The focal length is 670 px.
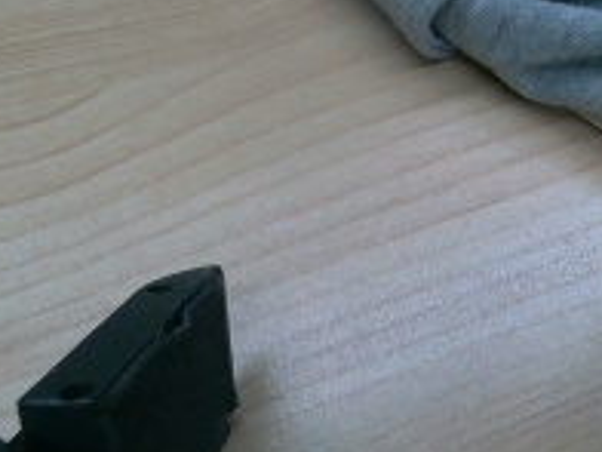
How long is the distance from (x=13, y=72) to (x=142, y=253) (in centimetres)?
5.7

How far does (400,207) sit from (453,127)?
0.84 inches

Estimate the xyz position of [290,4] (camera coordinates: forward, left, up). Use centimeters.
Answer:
(15.3, 0.2, 4.9)

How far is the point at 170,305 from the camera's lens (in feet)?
0.264

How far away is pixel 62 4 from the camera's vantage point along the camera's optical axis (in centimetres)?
16.1

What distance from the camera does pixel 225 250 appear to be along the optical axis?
0.120 m

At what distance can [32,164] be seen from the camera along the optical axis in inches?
5.35

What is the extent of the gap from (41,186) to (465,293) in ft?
0.266

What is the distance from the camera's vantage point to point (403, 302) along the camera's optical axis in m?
0.109

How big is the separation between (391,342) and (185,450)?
0.132 feet

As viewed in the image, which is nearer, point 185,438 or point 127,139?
point 185,438

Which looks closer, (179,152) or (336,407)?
(336,407)

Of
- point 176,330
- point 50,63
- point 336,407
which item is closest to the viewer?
point 176,330

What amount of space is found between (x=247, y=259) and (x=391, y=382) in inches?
1.33

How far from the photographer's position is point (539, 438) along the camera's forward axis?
0.306 ft

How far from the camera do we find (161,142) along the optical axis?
13.5 cm

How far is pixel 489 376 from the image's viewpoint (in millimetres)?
100

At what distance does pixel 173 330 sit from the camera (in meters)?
0.077

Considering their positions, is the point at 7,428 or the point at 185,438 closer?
the point at 185,438

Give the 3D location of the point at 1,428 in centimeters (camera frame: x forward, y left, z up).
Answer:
(10.7, 4.5, -3.1)

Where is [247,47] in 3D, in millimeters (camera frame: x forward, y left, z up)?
(147, 11, 38)

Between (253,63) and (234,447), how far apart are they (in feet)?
0.263

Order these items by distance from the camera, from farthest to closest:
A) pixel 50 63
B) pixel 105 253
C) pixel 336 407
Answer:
1. pixel 50 63
2. pixel 105 253
3. pixel 336 407
